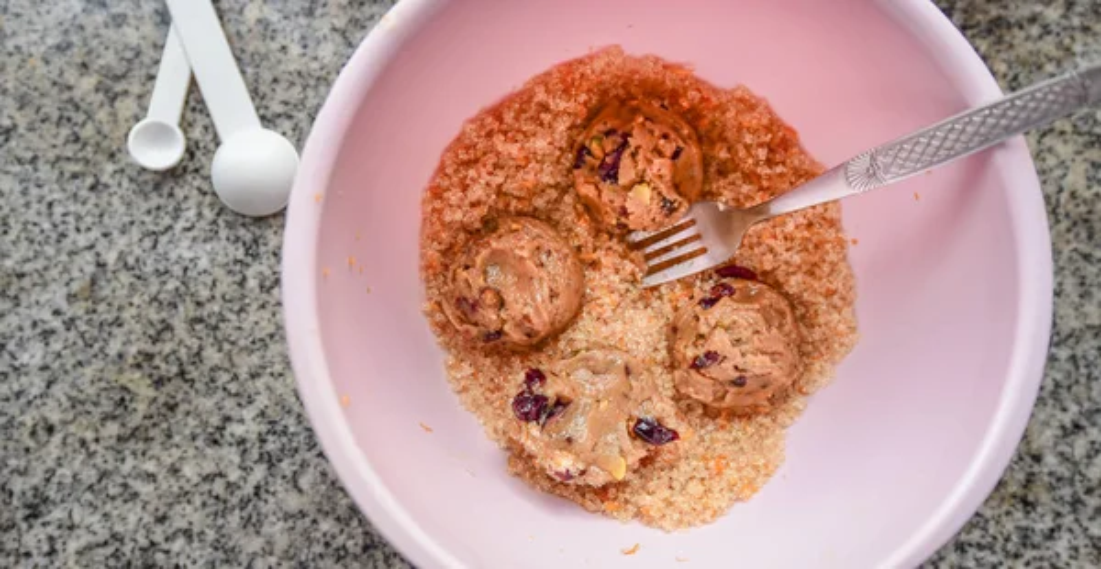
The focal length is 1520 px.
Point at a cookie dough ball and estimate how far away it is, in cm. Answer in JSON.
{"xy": [591, 417], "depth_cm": 58.0}
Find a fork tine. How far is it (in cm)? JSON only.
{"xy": [678, 268], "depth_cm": 60.3}
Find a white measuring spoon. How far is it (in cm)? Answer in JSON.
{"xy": [164, 112], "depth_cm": 60.6}
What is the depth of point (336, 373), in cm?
53.3
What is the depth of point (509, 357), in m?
0.608
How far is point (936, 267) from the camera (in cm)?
57.2
